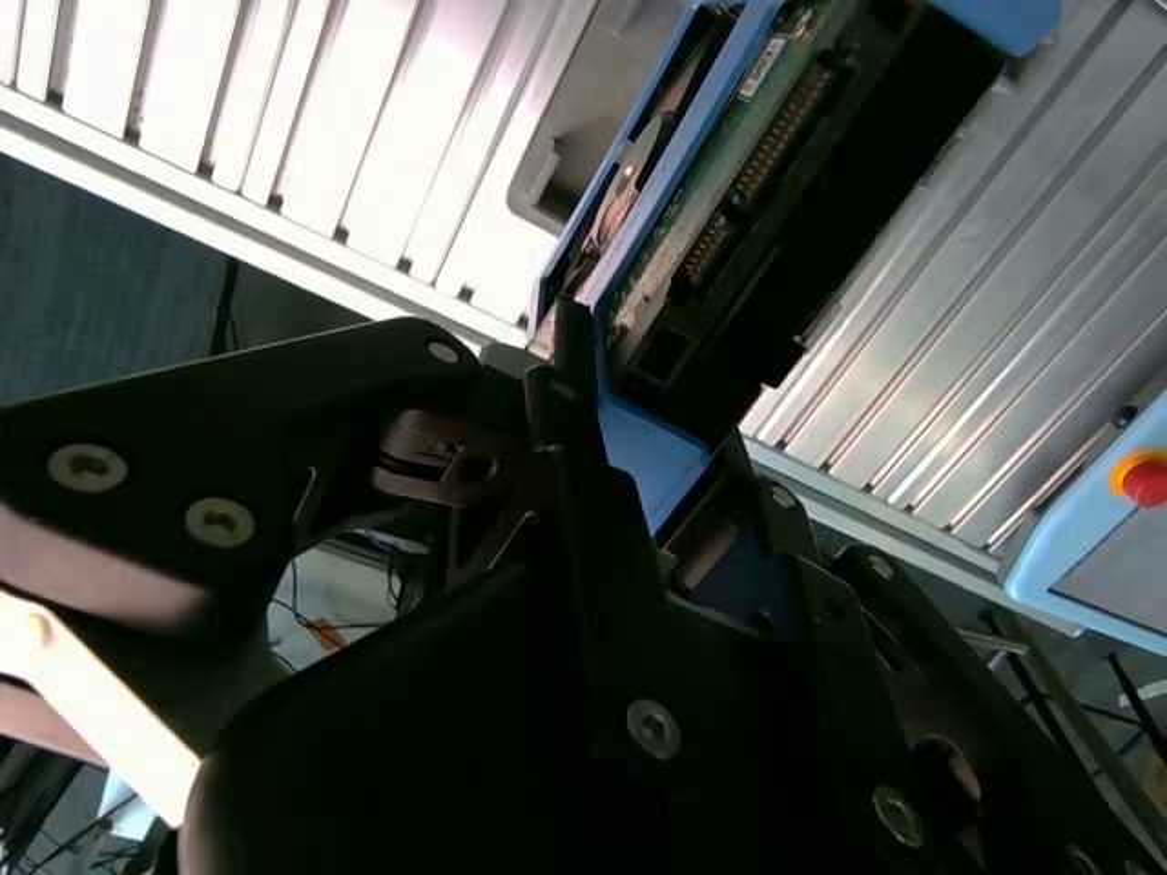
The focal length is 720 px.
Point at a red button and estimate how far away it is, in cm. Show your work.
Location: (1142, 478)
Edge pixels: (1144, 462), (1144, 507)
Apparent size = 507 - 462 = 45 px
True size ~ 3.0 cm
Distance from the camera = focal length * true size / apparent size = 720 * 3.0 / 45 = 48.0 cm
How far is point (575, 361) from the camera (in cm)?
12.7
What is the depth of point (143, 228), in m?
1.219
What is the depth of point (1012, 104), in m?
0.393
